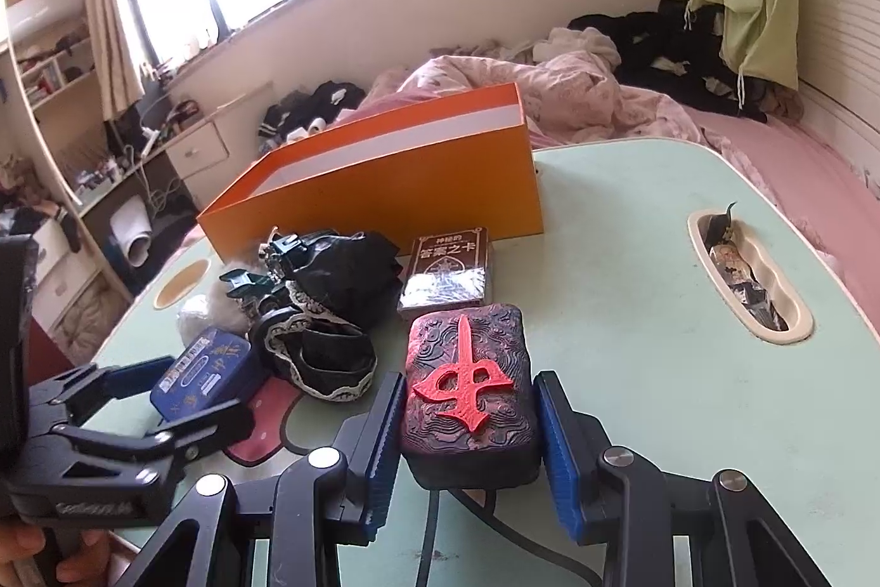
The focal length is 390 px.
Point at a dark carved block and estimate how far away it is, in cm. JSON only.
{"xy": [470, 433], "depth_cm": 9.5}
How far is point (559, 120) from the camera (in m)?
0.661
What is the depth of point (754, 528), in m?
0.048
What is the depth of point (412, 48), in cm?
126.6
